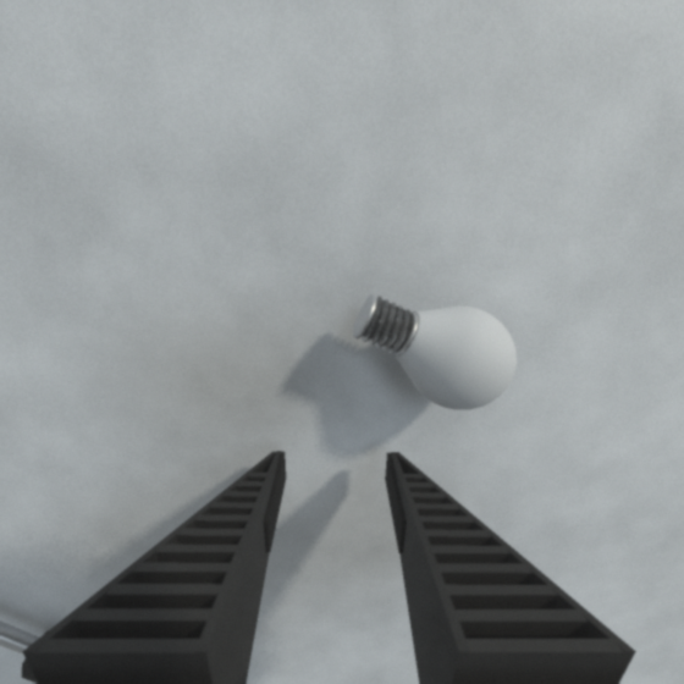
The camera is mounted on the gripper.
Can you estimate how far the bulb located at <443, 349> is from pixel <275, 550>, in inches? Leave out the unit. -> 4.7
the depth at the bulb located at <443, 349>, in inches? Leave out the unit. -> 3.2
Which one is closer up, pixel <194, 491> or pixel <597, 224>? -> pixel <597, 224>
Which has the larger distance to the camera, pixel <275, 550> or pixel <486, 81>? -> pixel <275, 550>
